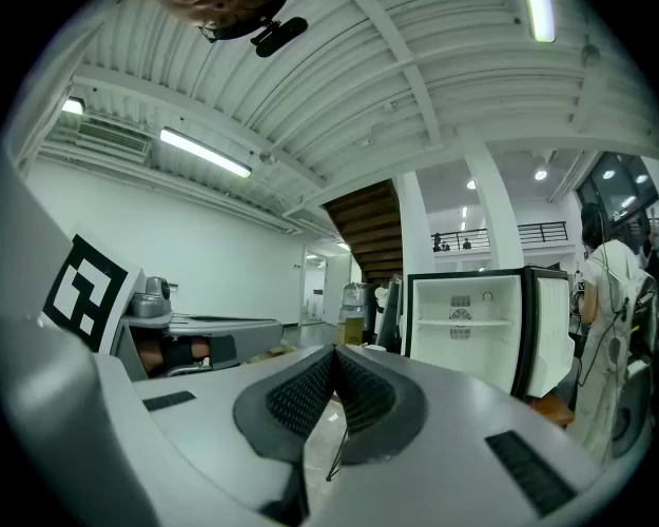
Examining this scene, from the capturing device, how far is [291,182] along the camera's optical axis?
3022 mm

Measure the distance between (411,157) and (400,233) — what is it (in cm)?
167.6

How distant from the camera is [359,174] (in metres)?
2.405

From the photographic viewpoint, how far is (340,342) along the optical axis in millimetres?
2970

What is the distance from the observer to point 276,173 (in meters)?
2.739

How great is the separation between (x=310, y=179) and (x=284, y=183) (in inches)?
27.62

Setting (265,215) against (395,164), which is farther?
(265,215)

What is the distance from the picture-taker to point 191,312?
277.1 cm

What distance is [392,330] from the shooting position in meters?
2.077

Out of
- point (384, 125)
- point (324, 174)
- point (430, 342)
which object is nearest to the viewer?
point (430, 342)

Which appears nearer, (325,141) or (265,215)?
(325,141)

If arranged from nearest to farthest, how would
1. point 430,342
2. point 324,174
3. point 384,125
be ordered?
point 430,342
point 384,125
point 324,174

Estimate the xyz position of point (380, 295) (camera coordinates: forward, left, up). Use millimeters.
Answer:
(1981, -656, -417)

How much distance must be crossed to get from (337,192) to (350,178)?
1.393 ft

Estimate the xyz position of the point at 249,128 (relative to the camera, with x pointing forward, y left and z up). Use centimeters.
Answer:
(179.1, 118.8, 201.1)

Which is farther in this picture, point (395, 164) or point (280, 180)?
point (280, 180)

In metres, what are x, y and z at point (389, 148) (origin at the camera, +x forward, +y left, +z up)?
(2.082, -0.933, 1.811)

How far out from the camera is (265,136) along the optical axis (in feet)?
6.426

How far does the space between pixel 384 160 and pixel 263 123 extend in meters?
1.879

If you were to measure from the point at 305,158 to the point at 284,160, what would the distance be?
1.240 ft

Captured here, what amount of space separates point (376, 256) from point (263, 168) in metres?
3.325

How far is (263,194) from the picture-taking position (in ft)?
11.212

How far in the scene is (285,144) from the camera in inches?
84.46
